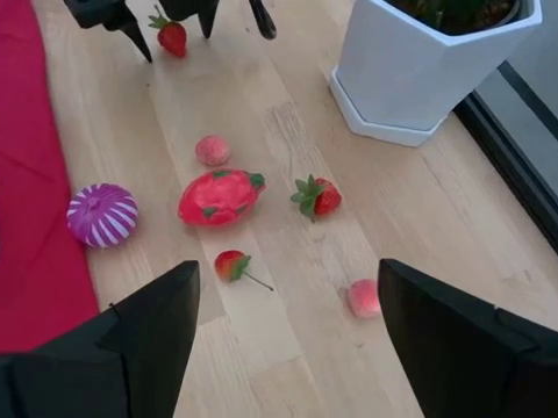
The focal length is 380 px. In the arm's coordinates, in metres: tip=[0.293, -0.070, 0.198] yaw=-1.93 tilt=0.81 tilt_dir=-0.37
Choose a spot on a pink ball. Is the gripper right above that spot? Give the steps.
Pink ball: pixel (212, 146)
Going straight down, the gripper lands at: (261, 348)
Gap right in the image ≈ -0.045 m
Gap up in the image ≈ 0.174 m
Image right, in the arm's axes = (cos(yaw), sin(yaw)) = (cos(-1.93), sin(-1.93)) = (-0.352, -0.936)
Image up, in the arm's axes = (-sin(yaw), cos(yaw)) = (0.936, -0.352)
Move = gap right × image right + gap up × image up = -0.045 × (-0.352, -0.936) + 0.174 × (0.936, -0.352) = (0.179, -0.019) m
Goal = tip + move = (0.293, -0.070) + (0.179, -0.019) = (0.472, -0.089) m
Distance to move = √(0.179² + (-0.019)²) = 0.180 m
Lined up (within 0.02 m)? 0.180 ≥ 0.02, so no
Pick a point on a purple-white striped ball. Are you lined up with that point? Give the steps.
Purple-white striped ball: pixel (104, 213)
Going straight down, the gripper lands at: (261, 348)
Gap right in the image ≈ -0.126 m
Gap up in the image ≈ 0.096 m
Image right, in the arm's axes = (cos(yaw), sin(yaw)) = (cos(-1.93), sin(-1.93)) = (-0.352, -0.936)
Image up, in the arm's axes = (-sin(yaw), cos(yaw)) = (0.936, -0.352)
Move = gap right × image right + gap up × image up = -0.126 × (-0.352, -0.936) + 0.096 × (0.936, -0.352) = (0.134, 0.084) m
Goal = tip + move = (0.293, -0.070) + (0.134, 0.084) = (0.427, 0.014) m
Distance to move = √(0.134² + 0.084²) = 0.158 m
Lined up (within 0.02 m)? 0.158 ≥ 0.02, so no
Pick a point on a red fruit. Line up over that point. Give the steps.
Red fruit: pixel (171, 35)
Going straight down, the gripper lands at: (261, 348)
Gap right in the image ≈ -0.094 m
Gap up in the image ≈ 0.311 m
Image right, in the arm's axes = (cos(yaw), sin(yaw)) = (cos(-1.93), sin(-1.93)) = (-0.352, -0.936)
Image up, in the arm's axes = (-sin(yaw), cos(yaw)) = (0.936, -0.352)
Move = gap right × image right + gap up × image up = -0.094 × (-0.352, -0.936) + 0.311 × (0.936, -0.352) = (0.324, -0.021) m
Goal = tip + move = (0.293, -0.070) + (0.324, -0.021) = (0.617, -0.091) m
Distance to move = √(0.324² + (-0.021)²) = 0.325 m
Already lined up (within 0.02 m)? 0.325 ≥ 0.02, so no
